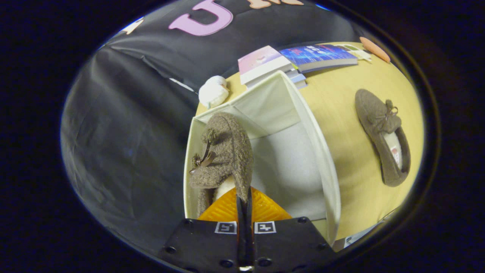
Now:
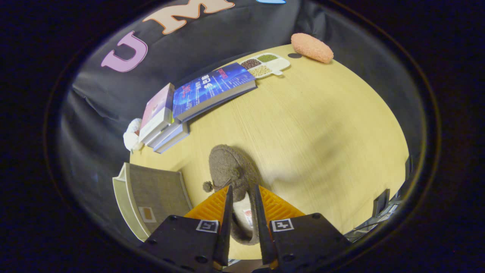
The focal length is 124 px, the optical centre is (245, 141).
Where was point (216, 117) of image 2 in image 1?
[335, 76]
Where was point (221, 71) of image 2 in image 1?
[323, 46]
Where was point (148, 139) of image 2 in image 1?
[257, 82]
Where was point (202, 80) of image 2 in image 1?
[310, 48]
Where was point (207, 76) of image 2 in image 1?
[312, 47]
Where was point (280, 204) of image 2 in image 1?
on the gripper
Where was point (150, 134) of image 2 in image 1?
[264, 75]
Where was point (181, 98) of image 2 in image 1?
[296, 55]
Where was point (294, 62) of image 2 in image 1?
[370, 56]
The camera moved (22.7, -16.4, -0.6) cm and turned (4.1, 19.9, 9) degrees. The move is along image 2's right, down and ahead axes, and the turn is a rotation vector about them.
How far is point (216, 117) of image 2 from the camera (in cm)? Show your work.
Same point in image 1: (335, 76)
Lens distortion: too large to triangulate
Depth ≈ 36.4 cm
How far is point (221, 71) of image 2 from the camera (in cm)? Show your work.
Same point in image 1: (323, 46)
Lens distortion: too large to triangulate
Depth ≈ 39.0 cm
